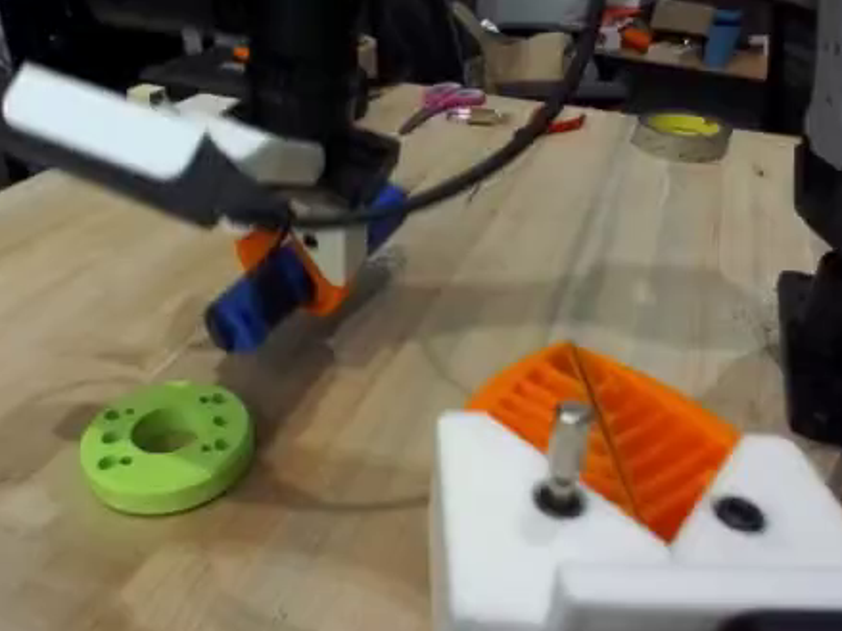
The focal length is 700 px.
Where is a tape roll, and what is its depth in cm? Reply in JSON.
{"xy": [685, 137], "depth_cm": 77.4}
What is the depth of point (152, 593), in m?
0.317
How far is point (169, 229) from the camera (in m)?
0.618
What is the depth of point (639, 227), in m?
0.642
